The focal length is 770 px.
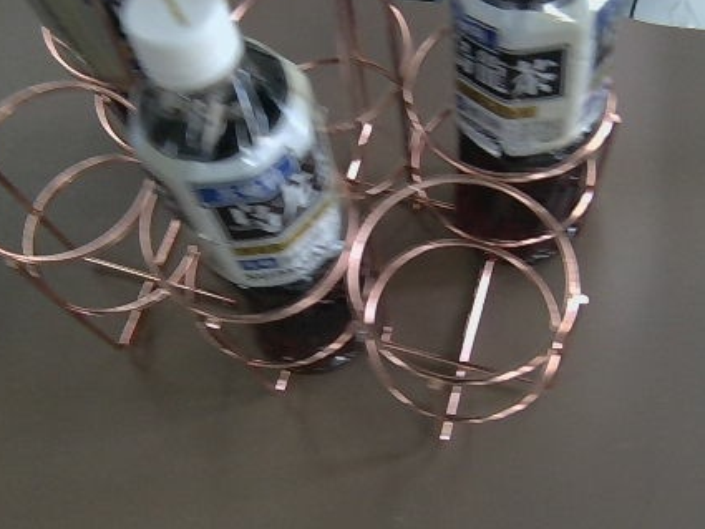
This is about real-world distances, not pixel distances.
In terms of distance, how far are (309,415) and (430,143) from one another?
0.174 meters

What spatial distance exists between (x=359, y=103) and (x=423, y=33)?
72 mm

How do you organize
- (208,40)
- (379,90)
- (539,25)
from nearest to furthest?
(208,40)
(539,25)
(379,90)

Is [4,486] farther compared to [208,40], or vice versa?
[4,486]

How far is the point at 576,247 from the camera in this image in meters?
0.461

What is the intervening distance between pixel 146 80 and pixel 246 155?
0.048 meters

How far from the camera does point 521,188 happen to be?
42.0 cm

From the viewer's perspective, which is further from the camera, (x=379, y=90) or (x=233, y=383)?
(x=379, y=90)

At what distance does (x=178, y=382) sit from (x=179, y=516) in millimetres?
76

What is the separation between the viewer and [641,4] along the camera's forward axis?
4.259ft

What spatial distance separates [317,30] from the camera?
55.8cm

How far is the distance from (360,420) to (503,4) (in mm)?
230

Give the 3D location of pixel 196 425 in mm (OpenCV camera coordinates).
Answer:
(-88, 91, 434)

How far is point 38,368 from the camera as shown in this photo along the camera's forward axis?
0.457m

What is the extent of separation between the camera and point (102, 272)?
1.582ft

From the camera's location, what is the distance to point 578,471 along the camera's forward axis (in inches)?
15.93

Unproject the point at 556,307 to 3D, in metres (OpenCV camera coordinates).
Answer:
(0.120, 0.025, 0.448)

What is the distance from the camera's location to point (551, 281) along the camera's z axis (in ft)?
1.500

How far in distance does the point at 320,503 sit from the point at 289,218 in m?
0.165

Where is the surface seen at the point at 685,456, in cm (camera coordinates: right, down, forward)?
(17.8, 10.3, 40.3)

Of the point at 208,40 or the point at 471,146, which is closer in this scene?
the point at 208,40

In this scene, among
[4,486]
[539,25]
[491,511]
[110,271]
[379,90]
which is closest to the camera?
[539,25]

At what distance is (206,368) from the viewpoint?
1.471 ft
